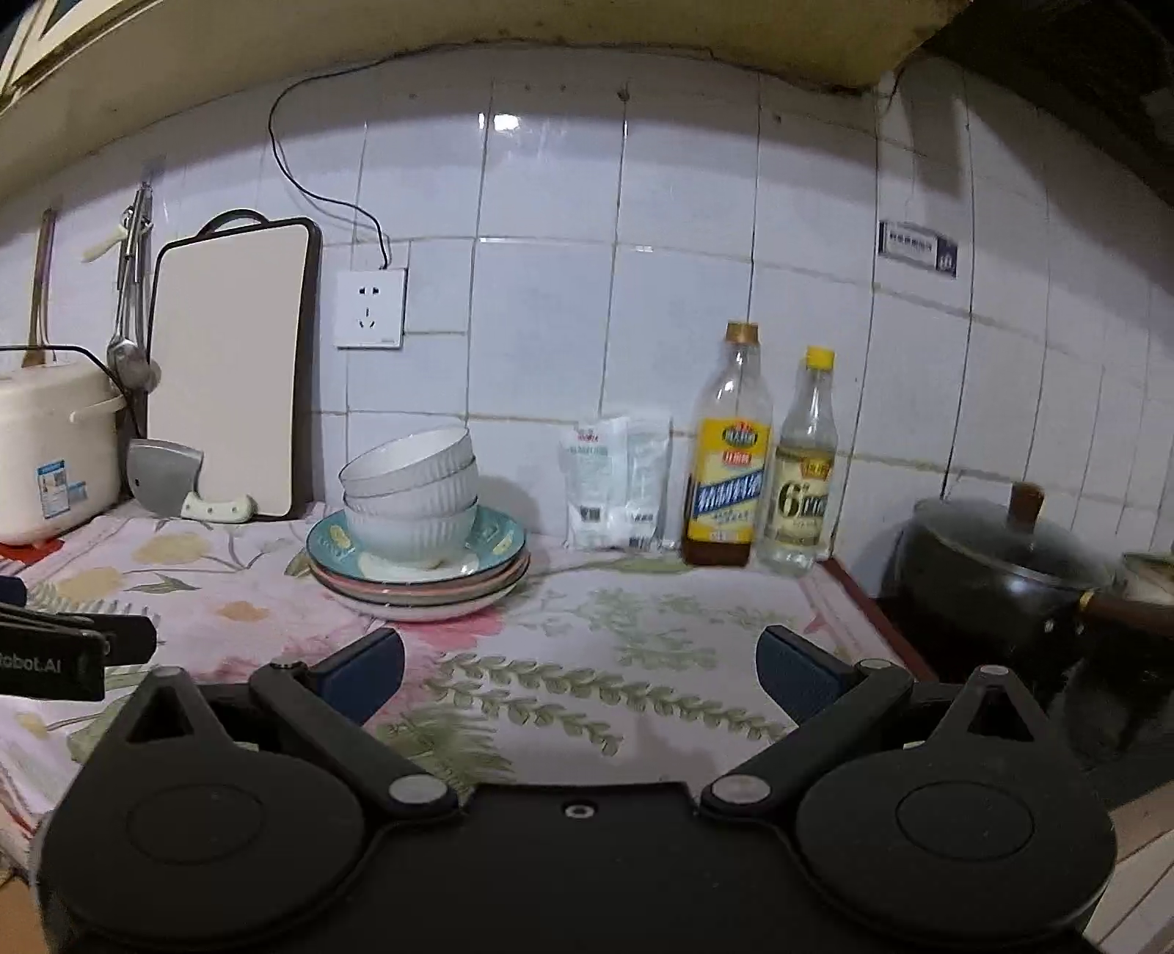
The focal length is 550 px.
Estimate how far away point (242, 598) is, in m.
0.425
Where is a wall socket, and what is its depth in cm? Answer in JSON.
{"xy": [368, 299], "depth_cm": 56.3}
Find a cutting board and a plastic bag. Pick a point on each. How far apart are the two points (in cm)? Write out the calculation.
Cutting board: pixel (234, 296), depth ~ 54.2 cm
Plastic bag: pixel (613, 459), depth ~ 58.0 cm
Gap in the image plane ~ 50.7 cm
Depth gap = 58.0 - 54.2 = 3.8 cm
Straight-line distance = sqrt(gap in the image plane**2 + depth gap**2) = sqrt(50.7**2 + 3.8**2) = 50.8 cm
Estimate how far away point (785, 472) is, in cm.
55.5
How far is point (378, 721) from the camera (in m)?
0.309
